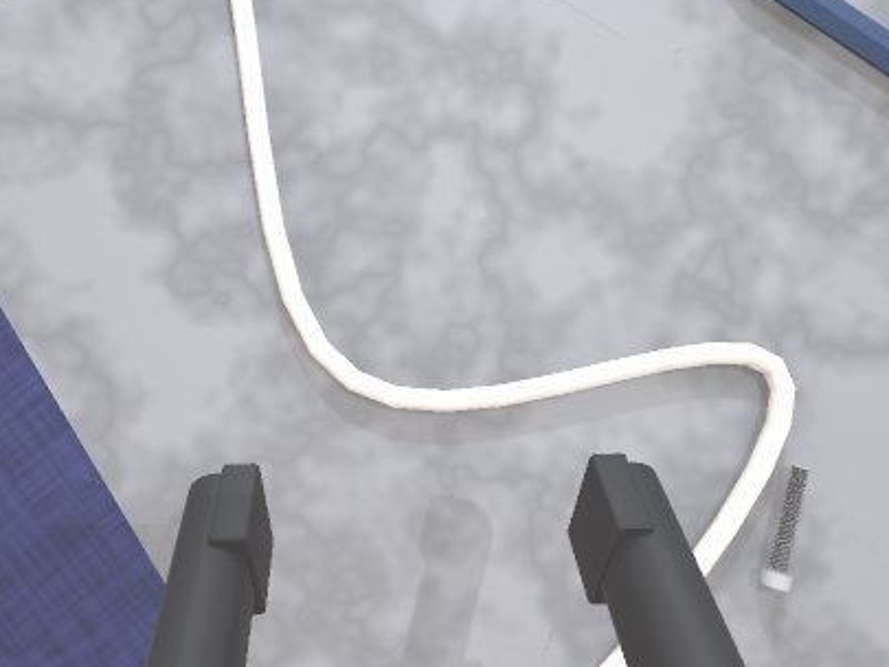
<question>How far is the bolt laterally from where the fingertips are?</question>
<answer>It's 10.7 cm right.</answer>
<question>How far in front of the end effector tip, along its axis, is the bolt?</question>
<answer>That'd be 2.5 cm.</answer>
